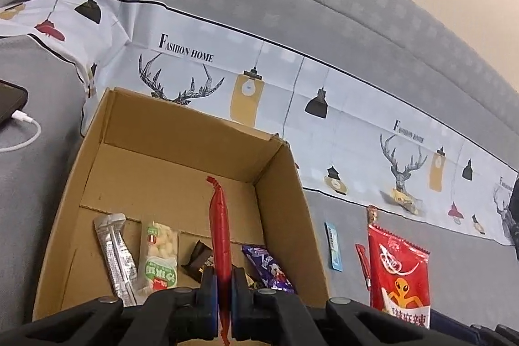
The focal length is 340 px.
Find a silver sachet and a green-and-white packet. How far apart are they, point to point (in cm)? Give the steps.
Silver sachet: pixel (118, 257), depth: about 38.0 cm
Green-and-white packet: pixel (158, 253), depth: about 38.8 cm
Offset across the image: about 4.7 cm
Depth offset = 38.8 - 38.0 = 0.8 cm
Distance = sqrt(offset across the image^2 + depth offset^2) = sqrt(4.7^2 + 0.8^2) = 4.8 cm
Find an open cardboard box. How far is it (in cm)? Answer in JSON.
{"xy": [180, 143], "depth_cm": 52.2}
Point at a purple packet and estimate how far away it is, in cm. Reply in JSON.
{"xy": [267, 267], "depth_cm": 43.2}
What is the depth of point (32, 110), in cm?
32.4
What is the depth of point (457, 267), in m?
0.722
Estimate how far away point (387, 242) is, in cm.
21.5
